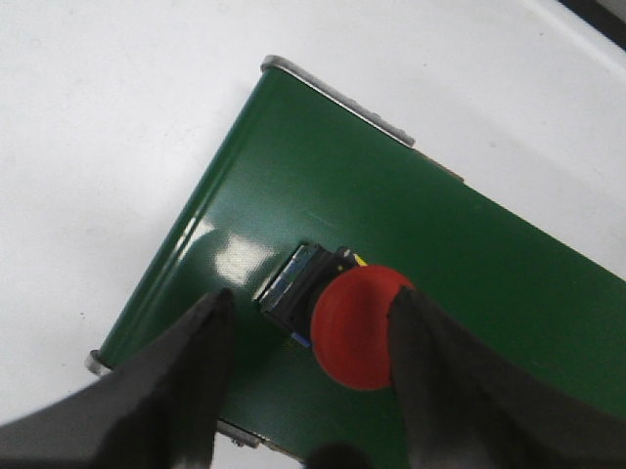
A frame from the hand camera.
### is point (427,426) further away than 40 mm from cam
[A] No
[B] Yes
B

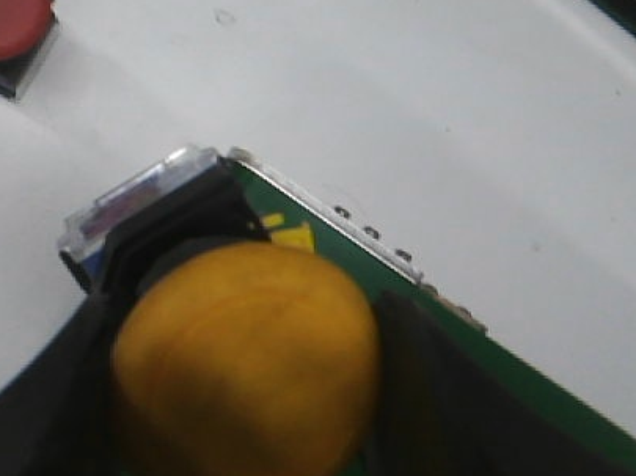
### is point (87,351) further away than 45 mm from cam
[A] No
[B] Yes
B

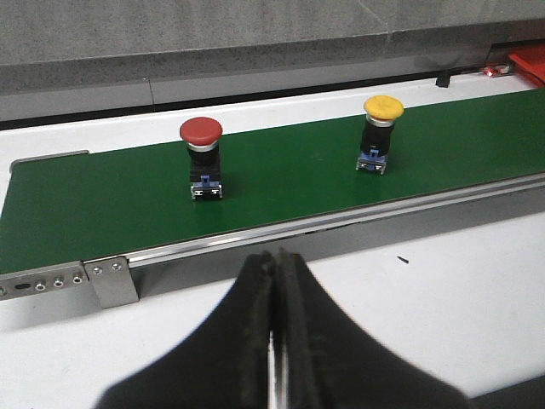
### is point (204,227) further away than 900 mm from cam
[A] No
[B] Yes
A

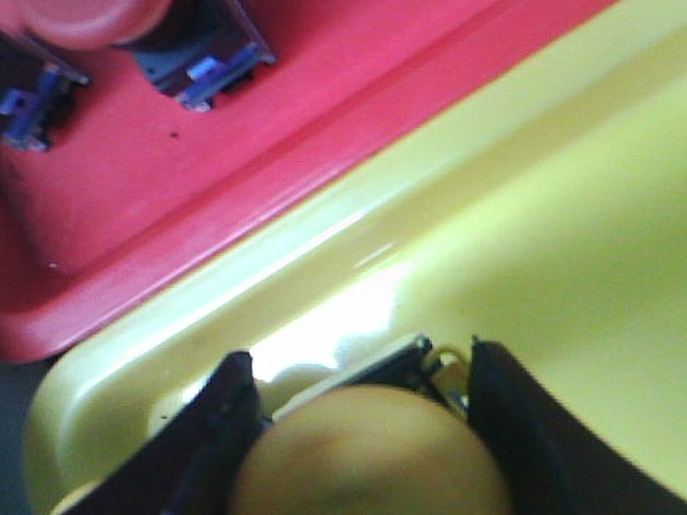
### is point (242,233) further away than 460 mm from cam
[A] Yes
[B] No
B

